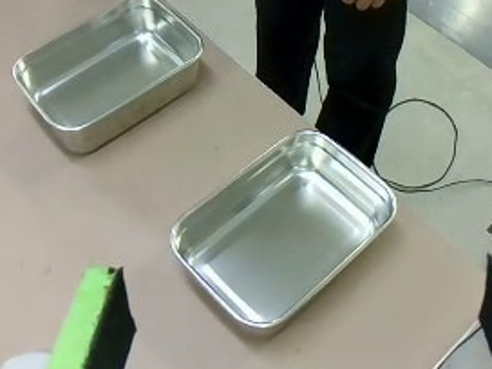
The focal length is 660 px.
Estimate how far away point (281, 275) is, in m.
0.58
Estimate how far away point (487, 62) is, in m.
1.97
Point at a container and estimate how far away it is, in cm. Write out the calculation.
Location: (290, 223)
Endpoints: (210, 293), (354, 158)
Apparent span = sqrt((354 - 210)^2 + (293 - 158)^2) = 197 px
Physical span ≈ 18.3 cm
Depth = focal length * physical span / apparent span = 660 * 18.3 / 197 = 61.3 cm
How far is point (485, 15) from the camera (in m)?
2.12
